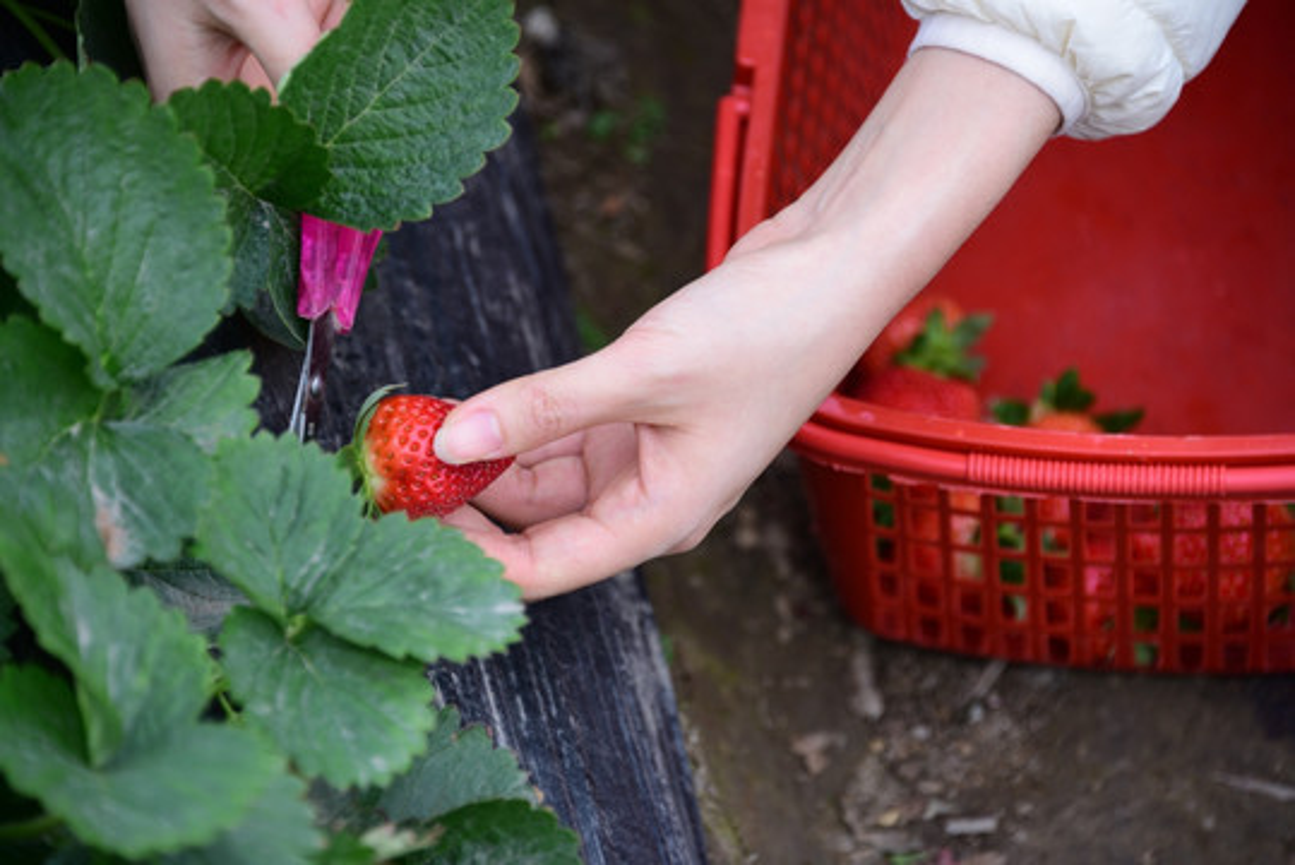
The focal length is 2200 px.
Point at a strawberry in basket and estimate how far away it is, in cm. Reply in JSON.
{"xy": [926, 366], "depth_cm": 79.9}
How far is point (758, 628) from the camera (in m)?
0.753
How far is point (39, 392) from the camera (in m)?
0.447
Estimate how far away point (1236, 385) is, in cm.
83.0
